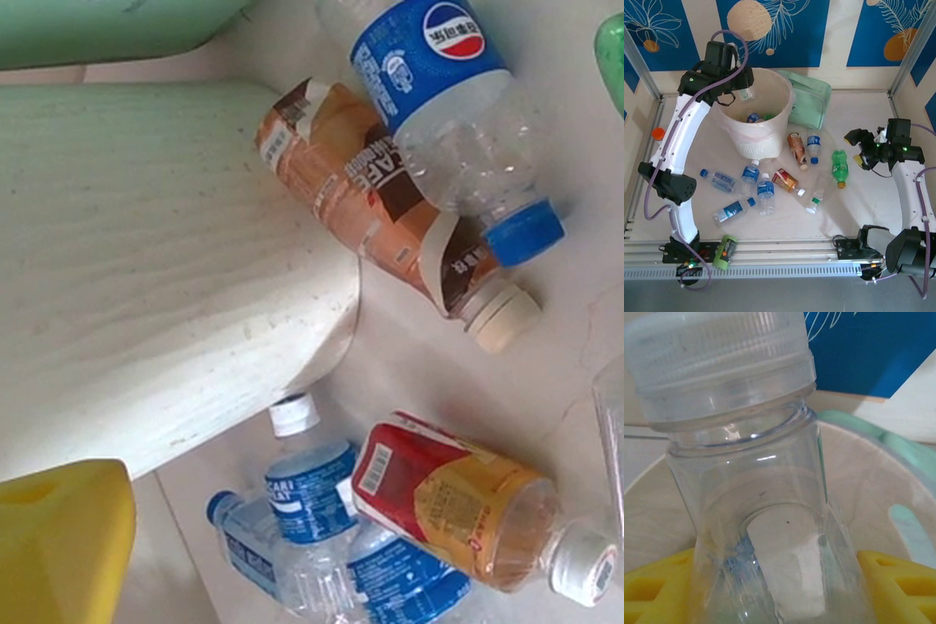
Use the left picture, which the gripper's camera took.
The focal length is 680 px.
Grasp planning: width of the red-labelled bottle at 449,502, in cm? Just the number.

5.6

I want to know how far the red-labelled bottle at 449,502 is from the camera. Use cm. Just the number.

32.1

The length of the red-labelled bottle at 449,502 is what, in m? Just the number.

0.133

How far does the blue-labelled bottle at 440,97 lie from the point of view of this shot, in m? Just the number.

0.266

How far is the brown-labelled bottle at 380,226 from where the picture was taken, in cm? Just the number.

31.7

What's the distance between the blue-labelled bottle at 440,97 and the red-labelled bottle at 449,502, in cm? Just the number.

18.8

